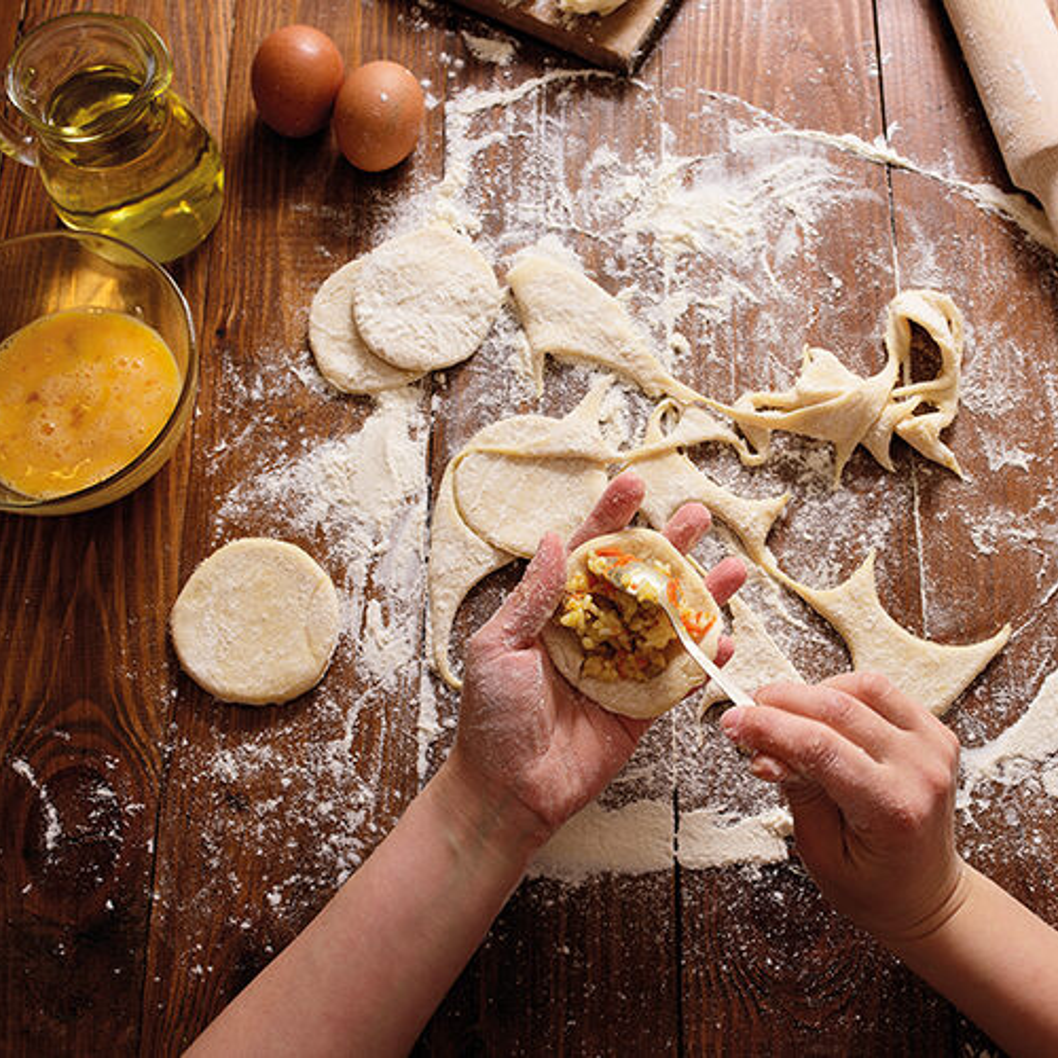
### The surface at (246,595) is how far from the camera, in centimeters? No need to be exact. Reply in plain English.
The camera sees the surface at (246,595) at a depth of 72 cm.

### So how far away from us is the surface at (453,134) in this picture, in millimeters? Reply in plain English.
The estimated depth of the surface at (453,134) from the camera is 781 mm.

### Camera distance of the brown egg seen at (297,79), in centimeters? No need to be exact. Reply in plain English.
The camera sees the brown egg seen at (297,79) at a depth of 75 cm.

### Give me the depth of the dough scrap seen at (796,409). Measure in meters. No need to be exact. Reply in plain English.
Looking through the camera, the dough scrap seen at (796,409) is about 0.75 m away.

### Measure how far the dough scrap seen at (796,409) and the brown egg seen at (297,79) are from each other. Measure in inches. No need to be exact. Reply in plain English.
The 3D distance between the dough scrap seen at (796,409) and the brown egg seen at (297,79) comes to 11 in.

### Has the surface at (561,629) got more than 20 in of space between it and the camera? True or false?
True.

